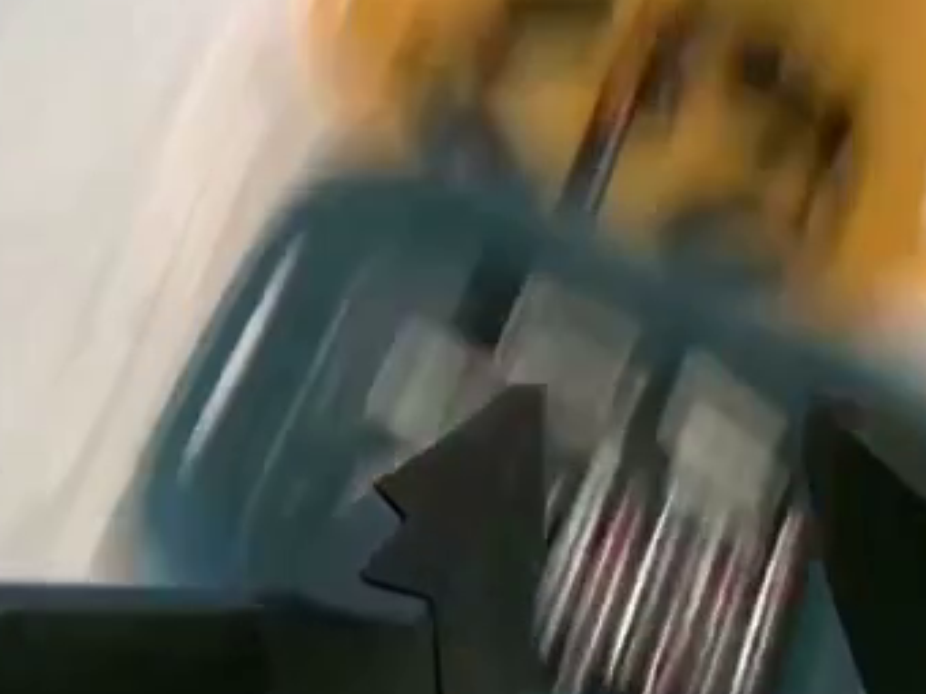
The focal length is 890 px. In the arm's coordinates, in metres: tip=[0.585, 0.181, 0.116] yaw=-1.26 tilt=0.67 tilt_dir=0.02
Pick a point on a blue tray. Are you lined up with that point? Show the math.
Blue tray: at (379, 376)
Going straight down, the gripper lands at: (521, 480)
Gap right in the image ≈ -0.035 m
Gap up in the image ≈ 0.023 m
Image right, in the arm's axes = (cos(yaw), sin(yaw)) = (cos(-1.26), sin(-1.26)) = (0.306, -0.952)
Image up, in the arm's axes = (-sin(yaw), cos(yaw)) = (0.952, 0.306)
Move = gap right × image right + gap up × image up = -0.035 × (0.306, -0.952) + 0.023 × (0.952, 0.306) = (0.011, 0.040) m
Target = tip + move = (0.585, 0.181) + (0.011, 0.040) = (0.596, 0.221) m
Length of the move = √(0.011² + 0.040²) = 0.041 m
Lined up (within 0.02 m)? 0.041 ≥ 0.02, so no
